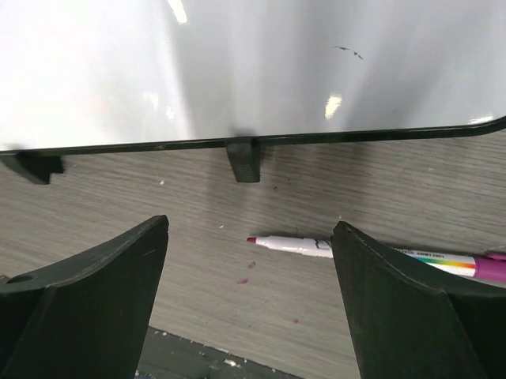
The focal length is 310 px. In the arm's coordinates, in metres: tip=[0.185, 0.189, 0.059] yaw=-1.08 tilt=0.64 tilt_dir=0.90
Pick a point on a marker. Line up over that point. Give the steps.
Marker: at (489, 268)
Going straight down, the gripper lands at: (270, 198)
Error right in the picture ~ 0.121 m
Error up in the picture ~ -0.025 m
Picture right, in the arm's axes = (cos(yaw), sin(yaw)) = (cos(-1.08), sin(-1.08)) = (0.471, -0.882)
Picture up, in the arm's axes = (-sin(yaw), cos(yaw)) = (0.882, 0.471)
Move = error right * picture right + error up * picture up = 0.121 * (0.471, -0.882) + (-0.025) * (0.882, 0.471) = (0.035, -0.118) m
Target = tip + move = (0.185, 0.189) + (0.035, -0.118) = (0.220, 0.071) m
Distance to move = sqrt(0.035**2 + (-0.118)**2) = 0.123 m
Lined up before moving (within 0.02 m)? 0.123 >= 0.02, so no
